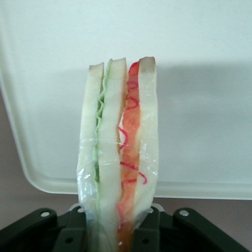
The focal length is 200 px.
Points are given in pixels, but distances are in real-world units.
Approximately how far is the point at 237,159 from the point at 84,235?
0.23 metres

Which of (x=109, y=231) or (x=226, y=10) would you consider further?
(x=226, y=10)

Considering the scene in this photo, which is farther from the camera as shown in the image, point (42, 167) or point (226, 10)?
point (42, 167)

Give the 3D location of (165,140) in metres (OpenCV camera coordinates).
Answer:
(0.050, 0.019, 0.252)

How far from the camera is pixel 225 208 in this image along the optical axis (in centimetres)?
28.8

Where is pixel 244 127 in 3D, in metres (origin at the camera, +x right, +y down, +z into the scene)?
(0.142, 0.002, 0.236)

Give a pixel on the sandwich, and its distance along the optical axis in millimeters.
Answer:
(118, 157), 110 millimeters

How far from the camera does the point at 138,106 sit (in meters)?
0.12

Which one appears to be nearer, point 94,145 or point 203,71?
point 94,145

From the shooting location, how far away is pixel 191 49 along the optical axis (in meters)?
0.21

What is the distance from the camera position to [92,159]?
0.11m

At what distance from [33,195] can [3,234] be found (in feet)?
0.75

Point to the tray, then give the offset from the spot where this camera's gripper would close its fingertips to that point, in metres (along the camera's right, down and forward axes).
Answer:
(228, 105), offset (0.122, -0.078, 0.064)

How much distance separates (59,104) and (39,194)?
5.93 inches

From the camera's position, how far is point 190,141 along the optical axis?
249 mm

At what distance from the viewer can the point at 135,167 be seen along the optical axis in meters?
0.11

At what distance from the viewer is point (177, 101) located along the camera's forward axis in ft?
0.76

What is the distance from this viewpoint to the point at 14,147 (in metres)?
0.28
